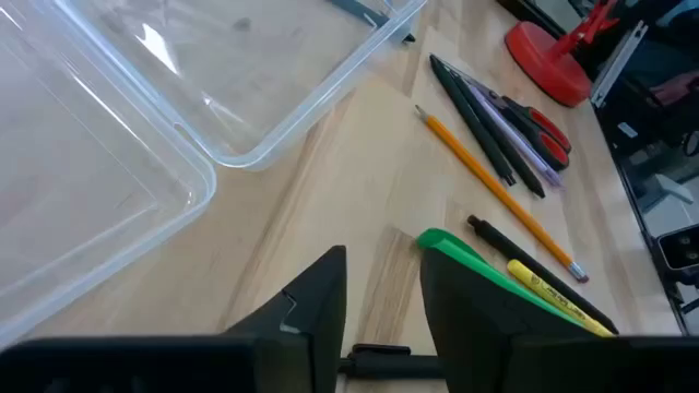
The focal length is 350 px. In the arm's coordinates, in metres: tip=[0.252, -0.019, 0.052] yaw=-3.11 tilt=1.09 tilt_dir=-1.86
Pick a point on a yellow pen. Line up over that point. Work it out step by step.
Yellow pen: at (532, 282)
Going straight down, the gripper lands at: (302, 320)
Gap right in the picture ≈ 0.162 m
Gap up in the picture ≈ 0.050 m
Picture right, in the arm's axes = (cos(yaw), sin(yaw)) = (cos(-3.11), sin(-3.11)) = (-1.000, -0.032)
Picture up, in the arm's axes = (-sin(yaw), cos(yaw)) = (0.032, -1.000)
Move = gap right × picture right + gap up × picture up = 0.162 × (-1.000, -0.032) + 0.050 × (0.032, -1.000) = (-0.160, -0.055) m
New position = tip + move = (0.252, -0.019) + (-0.160, -0.055) = (0.092, -0.074) m
Length of the move = √((-0.160)² + (-0.055)²) = 0.169 m
Lined up to begin with (within 0.02 m)? 0.169 ≥ 0.02, so no
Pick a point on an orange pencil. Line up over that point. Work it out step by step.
Orange pencil: at (430, 120)
Going straight down, the gripper lands at: (302, 320)
Gap right in the picture ≈ 0.090 m
Gap up in the picture ≈ 0.171 m
Picture right, in the arm's axes = (cos(yaw), sin(yaw)) = (cos(-3.11), sin(-3.11)) = (-1.000, -0.032)
Picture up, in the arm's axes = (-sin(yaw), cos(yaw)) = (0.032, -1.000)
Move = gap right × picture right + gap up × picture up = 0.090 × (-1.000, -0.032) + 0.171 × (0.032, -1.000) = (-0.085, -0.174) m
New position = tip + move = (0.252, -0.019) + (-0.085, -0.174) = (0.167, -0.193) m
Length of the move = √((-0.085)² + (-0.174)²) = 0.194 m
Lined up to begin with (within 0.02 m)? 0.194 ≥ 0.02, so no
